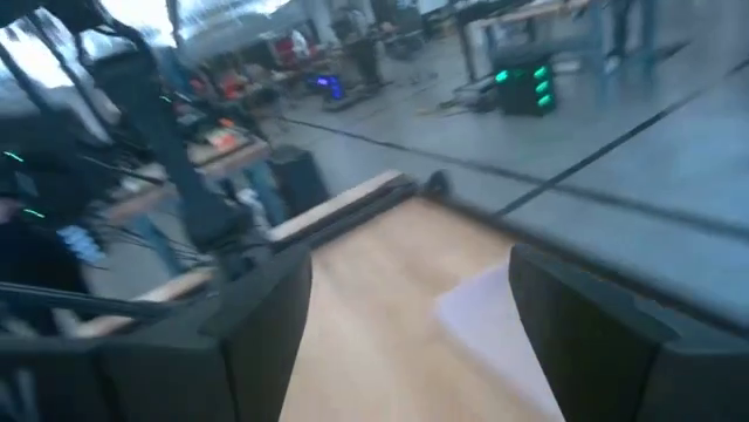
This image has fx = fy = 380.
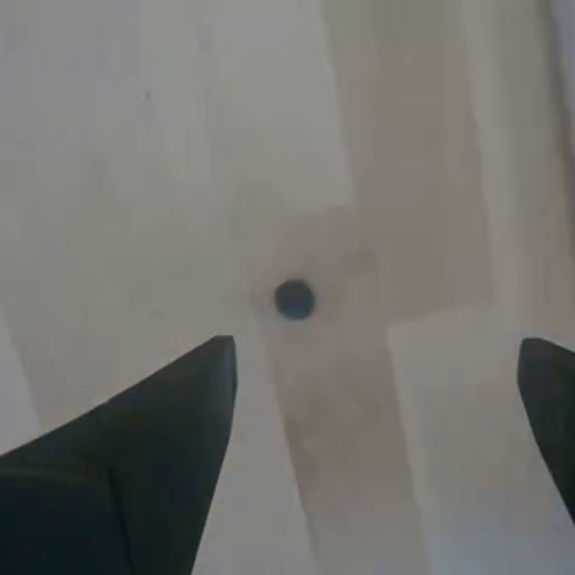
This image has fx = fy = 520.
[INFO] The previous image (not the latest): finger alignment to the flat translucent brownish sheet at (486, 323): 112 millimeters to the right, 201 millimeters down.
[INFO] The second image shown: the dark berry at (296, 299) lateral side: Left.
